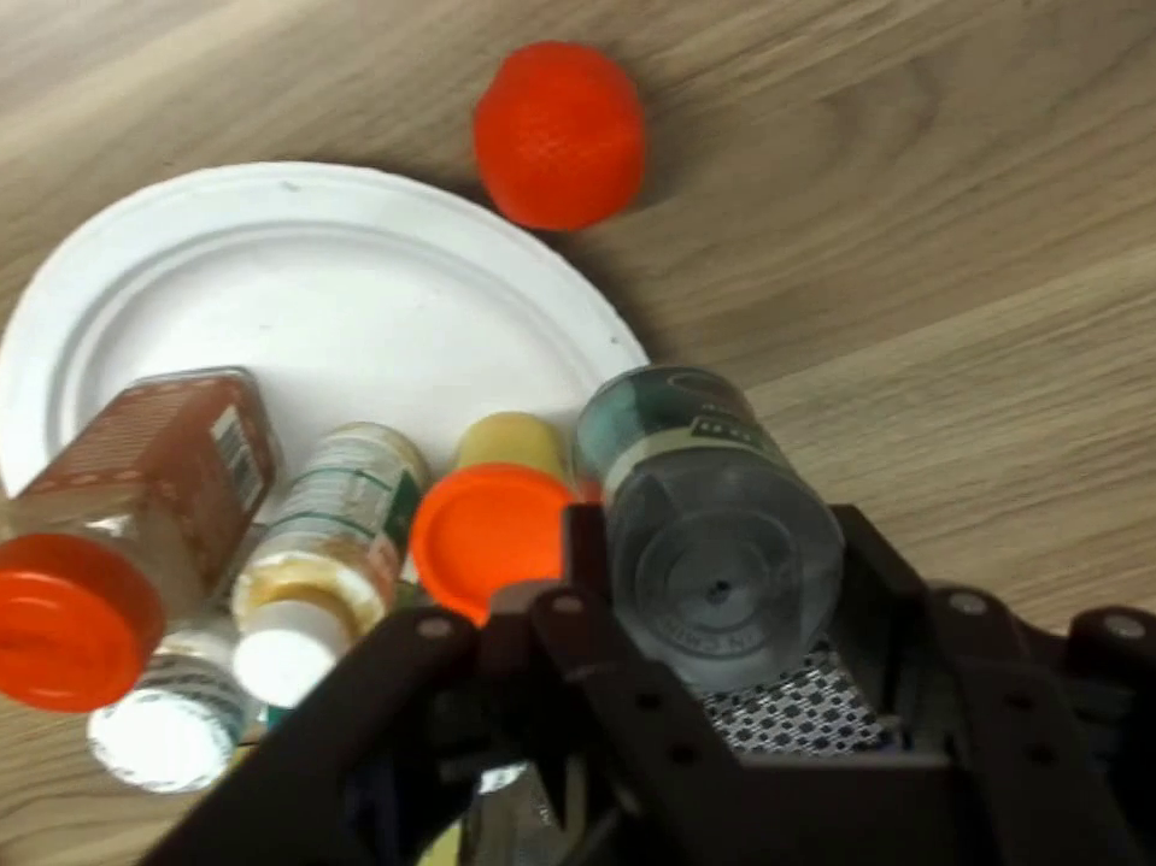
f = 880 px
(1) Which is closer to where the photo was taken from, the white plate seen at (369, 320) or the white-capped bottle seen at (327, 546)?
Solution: white-capped bottle
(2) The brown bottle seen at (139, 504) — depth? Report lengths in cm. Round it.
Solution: 22
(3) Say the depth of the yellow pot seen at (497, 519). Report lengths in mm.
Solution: 245
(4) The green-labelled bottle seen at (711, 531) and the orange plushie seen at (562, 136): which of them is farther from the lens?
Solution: orange plushie
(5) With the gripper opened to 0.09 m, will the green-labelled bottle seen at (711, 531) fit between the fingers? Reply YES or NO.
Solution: YES
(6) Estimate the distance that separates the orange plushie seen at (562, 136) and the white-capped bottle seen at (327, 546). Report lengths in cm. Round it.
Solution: 12
